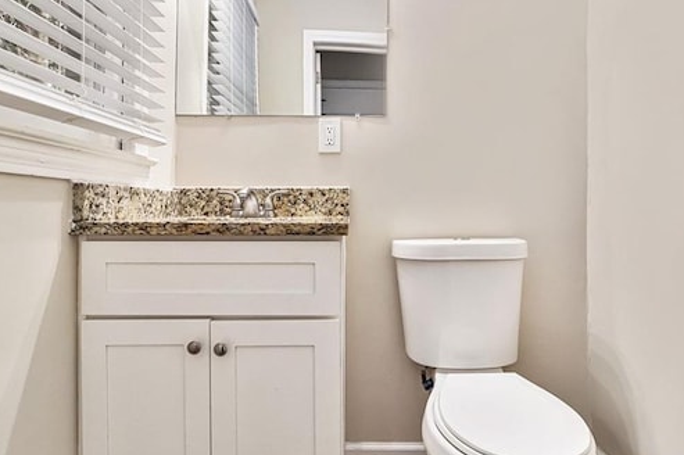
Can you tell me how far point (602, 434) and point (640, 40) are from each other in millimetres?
1193

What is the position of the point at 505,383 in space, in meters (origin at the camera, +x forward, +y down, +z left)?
(1.16, 0.40, -0.42)

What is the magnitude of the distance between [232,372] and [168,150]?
820mm

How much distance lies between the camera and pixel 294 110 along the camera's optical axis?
1510 millimetres

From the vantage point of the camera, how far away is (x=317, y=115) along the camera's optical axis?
1.50m

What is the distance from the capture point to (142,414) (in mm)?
1023

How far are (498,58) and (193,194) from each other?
3.64 feet

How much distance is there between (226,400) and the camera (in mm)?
1020

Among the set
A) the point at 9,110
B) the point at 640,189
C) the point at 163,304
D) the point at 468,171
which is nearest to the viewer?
the point at 9,110

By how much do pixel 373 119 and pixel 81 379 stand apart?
1.09m

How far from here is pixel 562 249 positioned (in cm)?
149

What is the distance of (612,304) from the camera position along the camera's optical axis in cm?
135

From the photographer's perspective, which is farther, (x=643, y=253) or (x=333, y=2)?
(x=333, y=2)

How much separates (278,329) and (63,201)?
556 millimetres

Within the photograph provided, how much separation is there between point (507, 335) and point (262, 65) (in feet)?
3.84

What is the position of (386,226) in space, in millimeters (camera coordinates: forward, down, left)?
(1489, -3, -148)

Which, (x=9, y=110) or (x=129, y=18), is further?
(x=129, y=18)

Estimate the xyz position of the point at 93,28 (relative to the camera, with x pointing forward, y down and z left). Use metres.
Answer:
(1.07, -0.48, 0.59)

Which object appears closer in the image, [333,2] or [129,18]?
[129,18]

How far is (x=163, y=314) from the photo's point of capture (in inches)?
40.3

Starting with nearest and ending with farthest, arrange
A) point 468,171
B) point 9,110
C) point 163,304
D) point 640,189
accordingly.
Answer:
point 9,110, point 163,304, point 640,189, point 468,171

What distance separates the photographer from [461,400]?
41.6 inches

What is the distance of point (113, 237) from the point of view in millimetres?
1033
